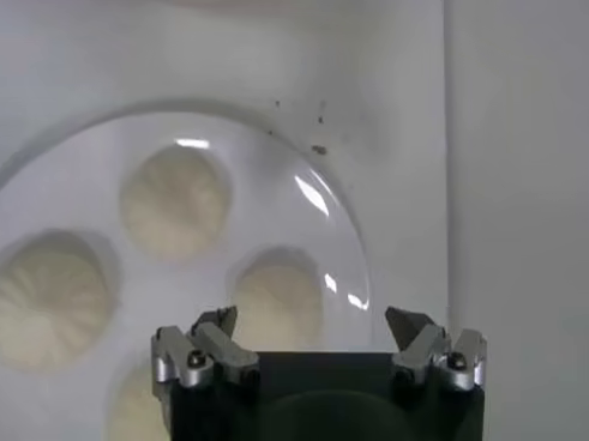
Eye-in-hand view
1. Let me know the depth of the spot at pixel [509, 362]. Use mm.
396 mm
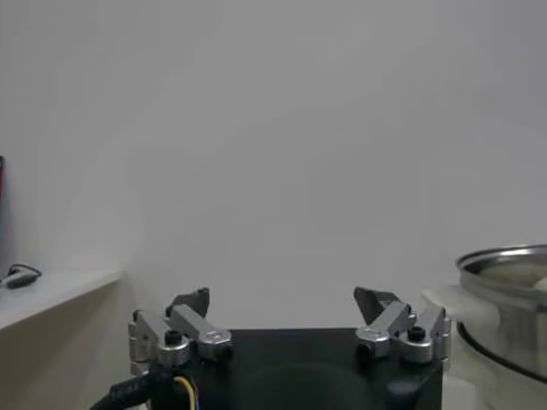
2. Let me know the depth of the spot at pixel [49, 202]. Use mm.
719 mm
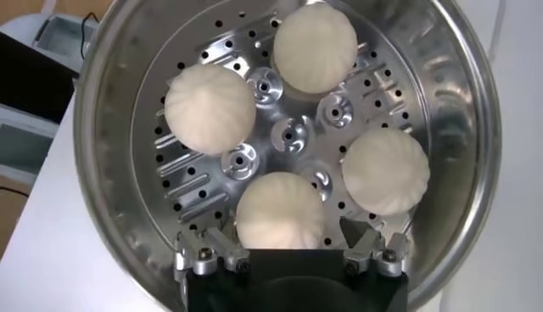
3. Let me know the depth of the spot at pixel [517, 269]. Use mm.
408 mm
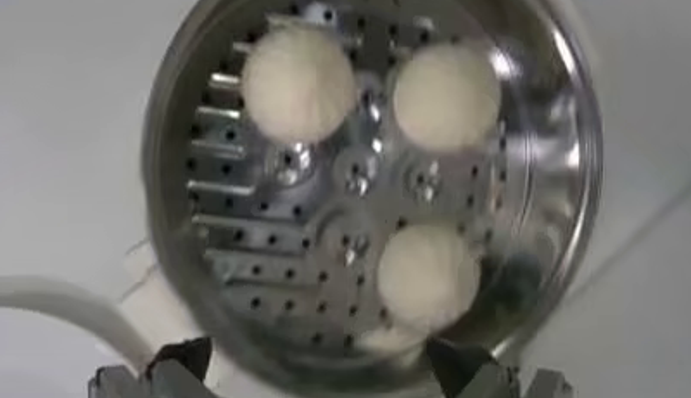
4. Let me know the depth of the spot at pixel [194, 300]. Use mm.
331 mm
